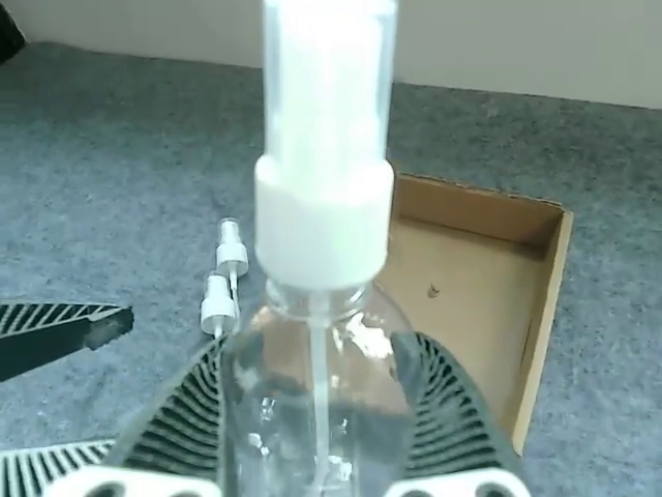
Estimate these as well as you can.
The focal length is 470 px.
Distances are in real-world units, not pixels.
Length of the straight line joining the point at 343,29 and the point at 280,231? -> About 1.4 in.
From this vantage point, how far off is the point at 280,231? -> About 3.3 in.
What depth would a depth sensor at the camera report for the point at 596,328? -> About 11.1 in.
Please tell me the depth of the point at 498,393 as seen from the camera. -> About 10.5 in.
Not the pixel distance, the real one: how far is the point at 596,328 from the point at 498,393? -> About 2.9 in.
